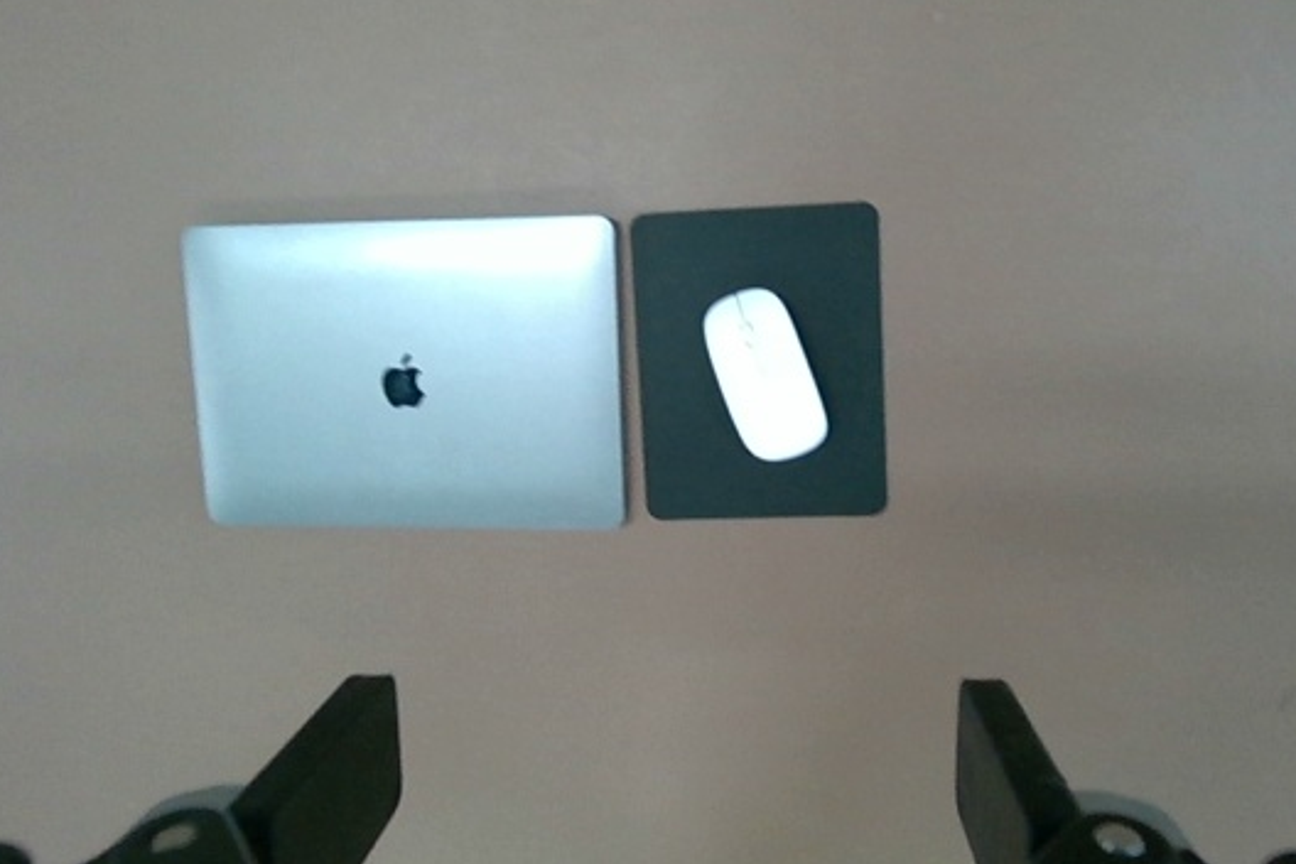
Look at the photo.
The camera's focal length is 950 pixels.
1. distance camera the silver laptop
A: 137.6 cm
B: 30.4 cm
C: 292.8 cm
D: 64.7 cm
D
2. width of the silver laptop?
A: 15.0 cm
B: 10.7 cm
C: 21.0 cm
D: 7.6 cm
C
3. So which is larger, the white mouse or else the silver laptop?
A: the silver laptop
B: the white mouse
A
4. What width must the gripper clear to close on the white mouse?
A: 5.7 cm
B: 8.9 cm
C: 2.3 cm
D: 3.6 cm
A
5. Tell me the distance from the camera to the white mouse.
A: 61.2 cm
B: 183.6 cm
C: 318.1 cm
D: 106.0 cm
A
